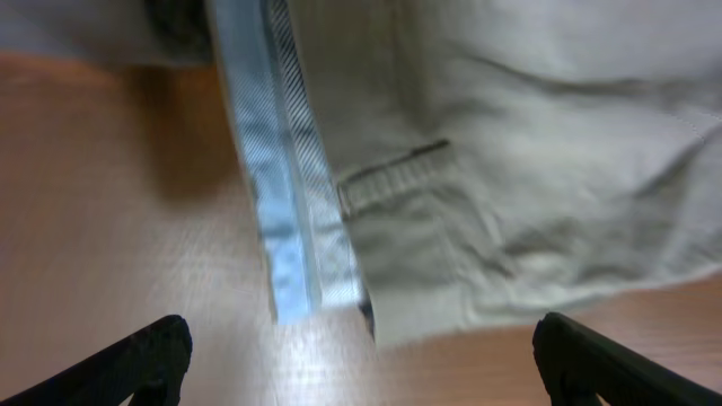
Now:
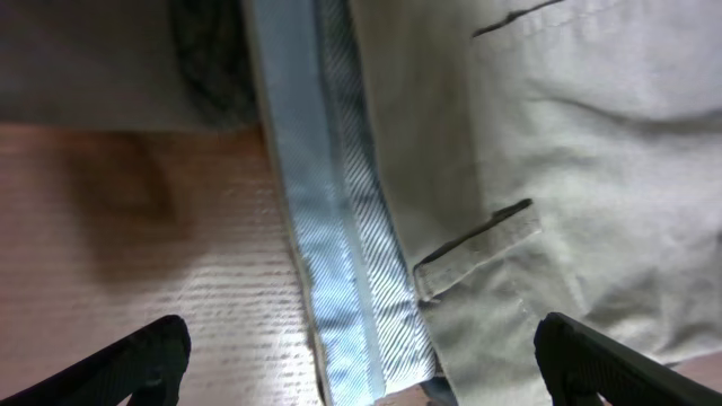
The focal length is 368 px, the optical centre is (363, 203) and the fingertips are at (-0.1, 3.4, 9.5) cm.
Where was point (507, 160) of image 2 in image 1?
[424, 105]
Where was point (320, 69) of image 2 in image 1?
[265, 20]
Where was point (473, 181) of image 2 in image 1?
[393, 119]
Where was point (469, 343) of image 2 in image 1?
[385, 253]
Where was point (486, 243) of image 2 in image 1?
[404, 172]
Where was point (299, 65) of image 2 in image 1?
[250, 17]
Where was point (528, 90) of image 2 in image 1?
[444, 48]
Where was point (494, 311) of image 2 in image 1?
[409, 229]
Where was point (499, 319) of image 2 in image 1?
[413, 237]
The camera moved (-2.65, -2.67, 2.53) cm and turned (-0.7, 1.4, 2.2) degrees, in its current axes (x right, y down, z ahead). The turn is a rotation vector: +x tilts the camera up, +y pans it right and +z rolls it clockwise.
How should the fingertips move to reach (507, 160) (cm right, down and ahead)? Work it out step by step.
Same point in image 1: (424, 105)
Lens distortion: small
Corrected for the turn = (424, 105) rotated by (0.7, -1.4, -2.2) degrees = (411, 98)
Shift in x = 411 - 507 = -96 px
Pixels from centre = 411 - 363 = 48 px
Depth = (focal length × move right - pixels from centre × move ahead) / shift = (368 × (-2.65) - 48 × 2.53) / (-96) = (-975.2 - 121.44) / (-96) = -1096.64 / (-96) = 11.4 cm
Right of the camera = (x - centre x) × depth / focal length = (507 - 363) × 11.4 / 368 = 4.5 cm
Down from the camera = (y - centre y) × depth / focal length = (160 - 203) × 11.4 / 368 = -1.3 cm
Offset = (right, down, depth) - fingertips = (4.5, -1.3, 11.4) - (-0.1, 3.4, 9.5) = (4.6, -4.7, 1.9) cm
Between the fingers? no
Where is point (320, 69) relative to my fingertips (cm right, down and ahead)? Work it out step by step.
Same point in image 1: (265, 20)
Lens distortion: small
Corrected for the turn = (265, 20) rotated by (0.7, -1.4, -2.2) degrees = (248, 17)
Shift in x = 248 - 320 = -72 px
Pixels from centre = 248 - 363 = -115 px
Depth = (focal length × move right - pixels from centre × move ahead) / shift = (368 × (-2.65) - (-115) × 2.53) / (-72) = (-975.2 - (-290.95)) / (-72) = -684.25 / (-72) = 9.5 cm
Right of the camera = (x - centre x) × depth / focal length = (320 - 363) × 9.5 / 368 = -1.1 cm
Down from the camera = (y - centre y) × depth / focal length = (69 - 203) × 9.5 / 368 = -3.5 cm
Offset = (right, down, depth) - fingertips = (-1.1, -3.5, 9.5) - (-0.1, 3.4, 9.5) = (-1.0, -6.9, 0.0) cm
Between the fingers? no
